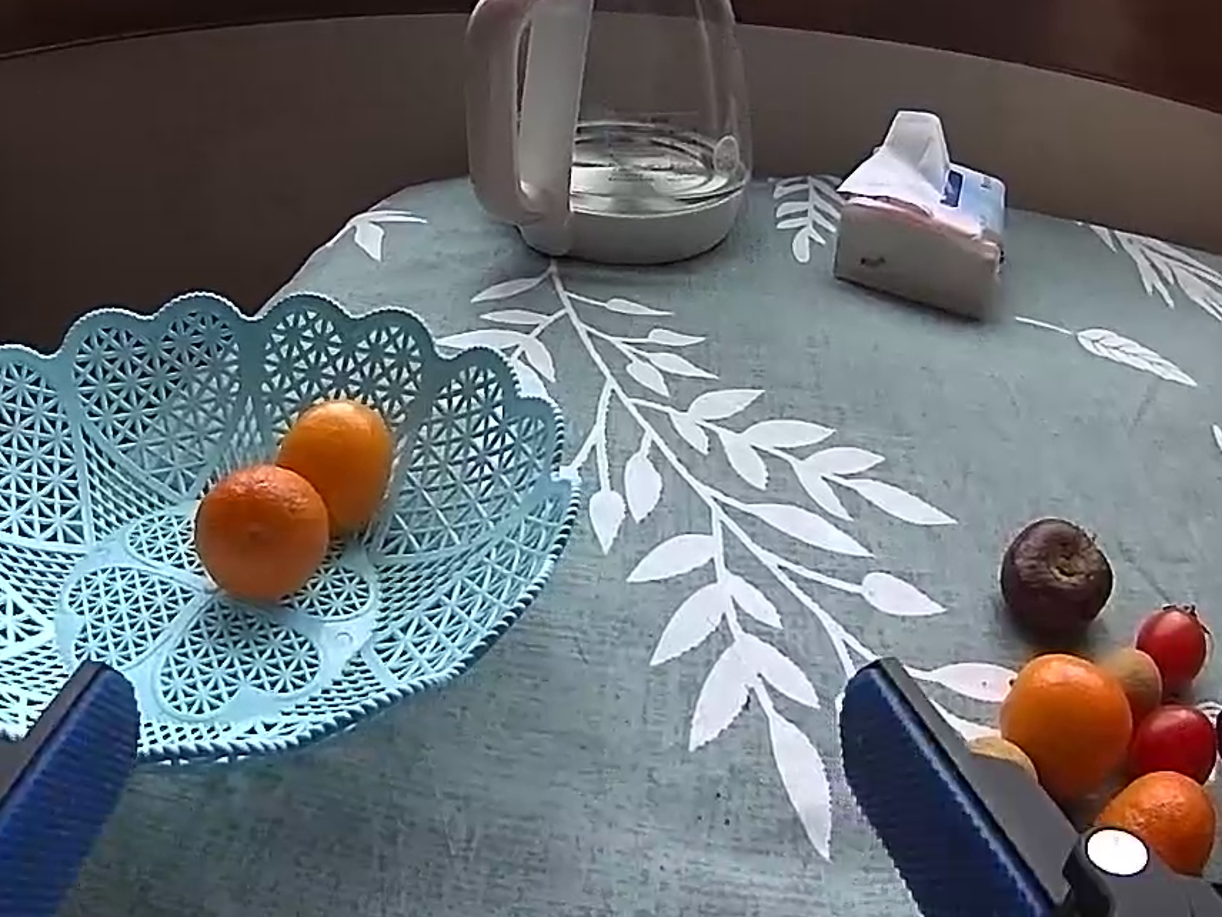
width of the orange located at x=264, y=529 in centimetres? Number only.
4.0

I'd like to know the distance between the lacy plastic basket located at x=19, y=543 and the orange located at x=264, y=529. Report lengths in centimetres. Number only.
9.6

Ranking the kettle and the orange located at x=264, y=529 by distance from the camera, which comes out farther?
kettle

